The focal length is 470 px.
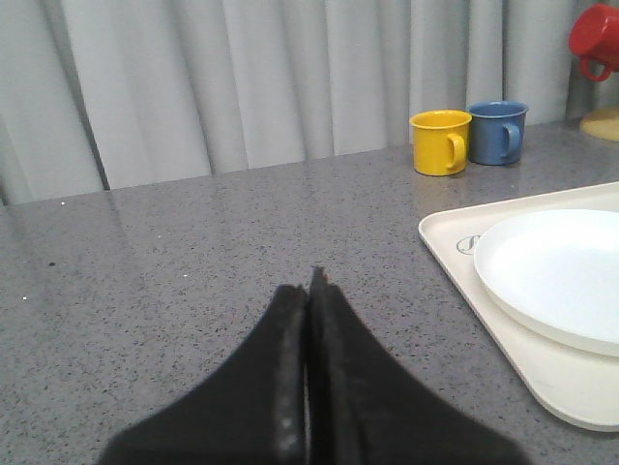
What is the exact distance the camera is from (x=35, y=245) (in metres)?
0.577

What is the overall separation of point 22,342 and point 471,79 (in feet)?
2.197

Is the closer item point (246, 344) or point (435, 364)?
point (246, 344)

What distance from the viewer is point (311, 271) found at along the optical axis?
0.454 meters

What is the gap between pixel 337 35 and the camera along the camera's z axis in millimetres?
675

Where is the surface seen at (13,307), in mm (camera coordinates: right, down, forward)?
(-285, 92, 458)

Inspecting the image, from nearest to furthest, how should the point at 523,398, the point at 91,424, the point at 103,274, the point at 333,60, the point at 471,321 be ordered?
the point at 523,398, the point at 91,424, the point at 471,321, the point at 103,274, the point at 333,60

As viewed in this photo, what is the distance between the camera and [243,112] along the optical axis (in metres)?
0.701

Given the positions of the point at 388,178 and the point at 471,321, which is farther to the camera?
the point at 388,178

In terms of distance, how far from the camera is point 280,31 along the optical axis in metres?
0.665

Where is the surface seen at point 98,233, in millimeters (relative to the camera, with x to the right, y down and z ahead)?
(-261, 28, 588)

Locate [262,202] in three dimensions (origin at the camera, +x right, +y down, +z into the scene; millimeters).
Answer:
(-62, -10, 617)

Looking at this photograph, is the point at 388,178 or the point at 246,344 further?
the point at 388,178

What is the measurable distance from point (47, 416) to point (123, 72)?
467mm

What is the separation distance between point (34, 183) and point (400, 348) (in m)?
0.603

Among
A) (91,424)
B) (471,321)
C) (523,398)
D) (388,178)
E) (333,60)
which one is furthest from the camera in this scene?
(333,60)

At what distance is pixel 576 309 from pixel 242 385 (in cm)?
36.1

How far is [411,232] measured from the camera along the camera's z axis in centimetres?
50.1

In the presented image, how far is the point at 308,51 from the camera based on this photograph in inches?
27.31

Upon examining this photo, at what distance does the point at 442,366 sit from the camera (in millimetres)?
329

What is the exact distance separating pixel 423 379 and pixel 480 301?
9.5 cm

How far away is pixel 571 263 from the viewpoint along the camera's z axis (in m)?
0.415

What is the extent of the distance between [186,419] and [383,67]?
705 mm
